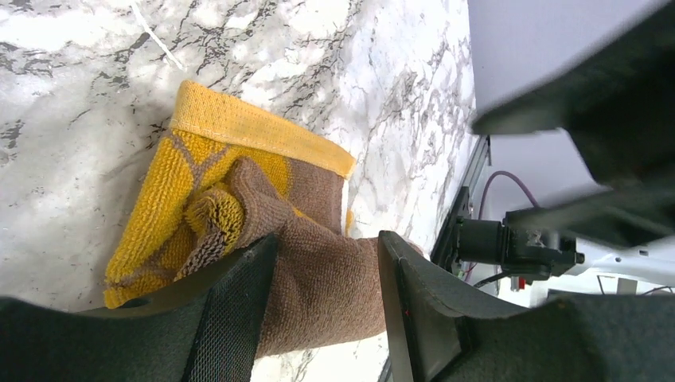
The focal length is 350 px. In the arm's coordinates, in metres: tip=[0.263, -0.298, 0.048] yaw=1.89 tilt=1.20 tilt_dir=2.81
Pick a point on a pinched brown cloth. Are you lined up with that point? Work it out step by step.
Pinched brown cloth: at (247, 177)
Where the gripper would land if it went straight down: (316, 237)
Error right in the picture ≈ -0.029 m
Error up in the picture ≈ 0.026 m
Picture right, in the arm's axes = (cos(yaw), sin(yaw)) = (cos(1.89), sin(1.89)) = (-0.314, 0.949)
Picture up, in the arm's axes = (-sin(yaw), cos(yaw)) = (-0.949, -0.314)
Move = error right × picture right + error up × picture up = -0.029 × (-0.314, 0.949) + 0.026 × (-0.949, -0.314) = (-0.016, -0.036) m
New position = tip + move = (0.263, -0.298) + (-0.016, -0.036) = (0.247, -0.334) m
Length of the move = √((-0.016)² + (-0.036)²) = 0.039 m
Lined up (within 0.02 m)? 0.039 ≥ 0.02, so no
